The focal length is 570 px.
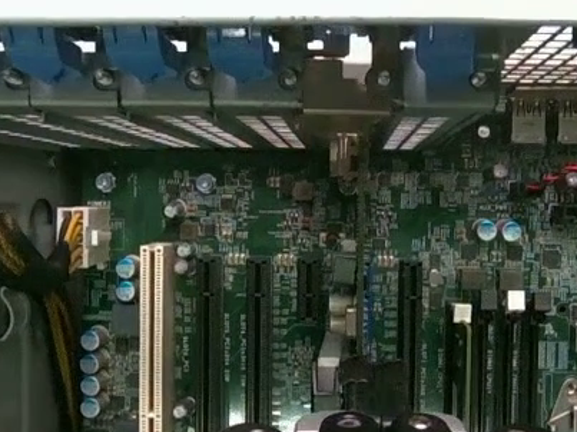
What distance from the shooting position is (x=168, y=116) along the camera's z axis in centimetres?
14.5

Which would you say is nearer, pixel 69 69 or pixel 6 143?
pixel 69 69

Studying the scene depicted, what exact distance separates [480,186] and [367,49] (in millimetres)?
124

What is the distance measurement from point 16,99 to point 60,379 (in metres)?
0.144

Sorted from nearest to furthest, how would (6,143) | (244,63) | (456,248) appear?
1. (244,63)
2. (6,143)
3. (456,248)

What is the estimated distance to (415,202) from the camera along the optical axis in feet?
0.753

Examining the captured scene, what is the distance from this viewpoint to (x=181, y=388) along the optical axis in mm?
240

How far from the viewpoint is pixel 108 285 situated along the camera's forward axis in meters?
0.244

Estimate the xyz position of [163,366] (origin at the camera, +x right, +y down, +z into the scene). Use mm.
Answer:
(-49, 60, 232)

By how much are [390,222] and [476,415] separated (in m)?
0.087

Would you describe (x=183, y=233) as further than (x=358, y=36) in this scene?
Yes

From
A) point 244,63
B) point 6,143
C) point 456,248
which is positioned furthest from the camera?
point 456,248

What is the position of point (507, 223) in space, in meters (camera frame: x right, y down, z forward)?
(0.088, 0.003, 0.219)

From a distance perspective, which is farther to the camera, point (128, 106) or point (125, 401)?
point (125, 401)

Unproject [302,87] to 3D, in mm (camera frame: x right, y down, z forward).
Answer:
(3, -29, 126)

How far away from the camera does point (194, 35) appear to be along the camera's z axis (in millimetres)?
123

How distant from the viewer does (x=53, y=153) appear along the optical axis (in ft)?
0.770

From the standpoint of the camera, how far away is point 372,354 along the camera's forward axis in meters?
0.232

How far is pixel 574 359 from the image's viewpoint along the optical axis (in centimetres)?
22.2

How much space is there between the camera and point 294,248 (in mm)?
236

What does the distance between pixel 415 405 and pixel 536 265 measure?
7.6 centimetres

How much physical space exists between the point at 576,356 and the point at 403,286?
7.8 cm

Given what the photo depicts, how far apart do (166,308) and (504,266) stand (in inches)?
5.47
